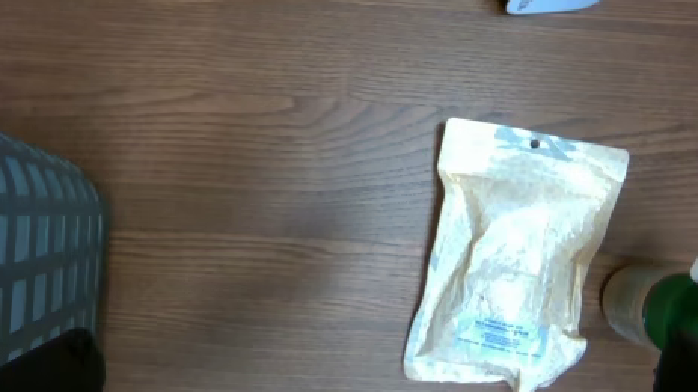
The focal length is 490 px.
Input: What depth would a depth sensor at the camera report for the spot at pixel column 544, row 142 (cm)?
Output: 42.2 centimetres
Input: Report the depth value at the spot at pixel column 544, row 165. (in cm)
Output: 42.3 centimetres
Input: Looking from the camera, how much further away is the spot at pixel column 358, row 273 than the spot at pixel column 9, row 338 (cm)?
Output: 18.3 centimetres
